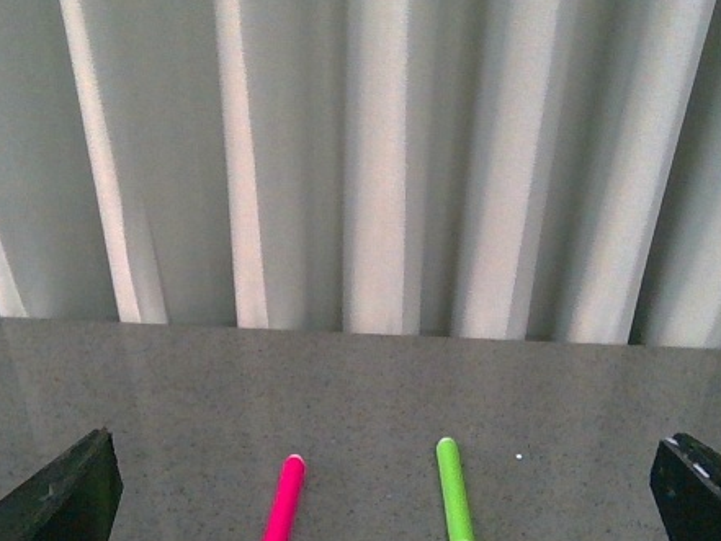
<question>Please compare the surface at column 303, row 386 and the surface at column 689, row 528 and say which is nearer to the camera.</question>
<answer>surface at column 689, row 528</answer>
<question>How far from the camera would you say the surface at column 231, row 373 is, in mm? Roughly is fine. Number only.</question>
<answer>584</answer>
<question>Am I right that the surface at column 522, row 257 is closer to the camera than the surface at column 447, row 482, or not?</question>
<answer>no</answer>
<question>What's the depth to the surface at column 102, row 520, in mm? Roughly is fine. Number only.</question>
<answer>90</answer>
